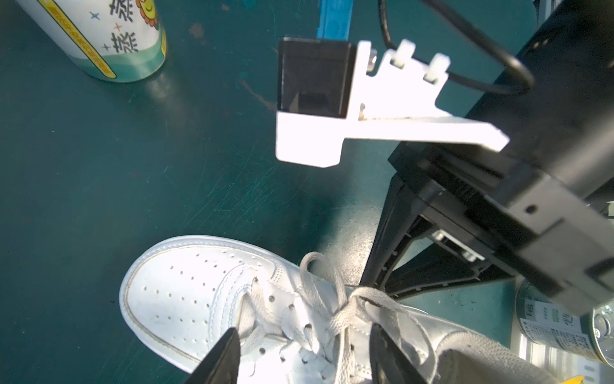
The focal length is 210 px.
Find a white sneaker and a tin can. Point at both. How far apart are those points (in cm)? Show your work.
White sneaker: pixel (201, 285), depth ≈ 13.3 cm
Tin can: pixel (109, 35), depth ≈ 14.8 cm
Gap across the image ≈ 17.1 cm
Depth gap = 14.8 - 13.3 = 1.5 cm
Straight-line distance = √(gap across the image² + depth gap²) = √(17.1² + 1.5²) = 17.2 cm
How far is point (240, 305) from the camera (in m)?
0.128
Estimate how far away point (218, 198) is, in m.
0.196
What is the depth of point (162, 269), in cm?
13.6
